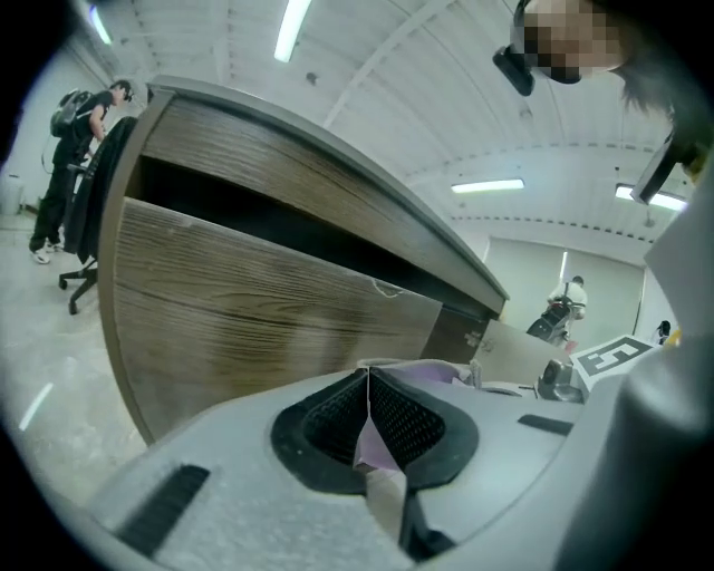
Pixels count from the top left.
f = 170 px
Query: I'd like to know which is nearer the camera: the spot at (511,222) or the spot at (348,347).
Result: the spot at (348,347)
Query: Straight-line distance, the spot at (354,267) to the spot at (466,154)? A rough figure will do.
Result: approx. 3162 mm
Query: Check if the spot at (466,154) is closer to camera than the spot at (354,267).
Result: nope
Query: depth of the spot at (283,182)
A rough figure will do.
Result: approx. 103 mm
Query: Find out if the spot at (333,248) is farther than 60 mm from the camera
Result: yep
Query: How far apart, point to point, are the spot at (511,222) and the spot at (348,347)? A rough figure will do.
Result: approx. 4658 mm
Query: From the camera, how far is the spot at (418,230)? A rough figure will do.
Result: approx. 179 mm
